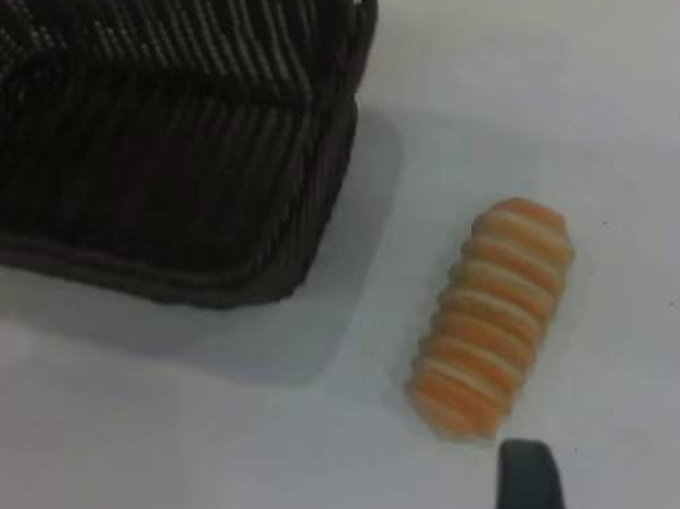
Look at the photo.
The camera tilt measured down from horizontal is 62 degrees.
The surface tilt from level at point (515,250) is 10 degrees.
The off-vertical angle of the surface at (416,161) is 90 degrees.
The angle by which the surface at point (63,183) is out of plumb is 88 degrees.
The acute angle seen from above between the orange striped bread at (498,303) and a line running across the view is 64 degrees.
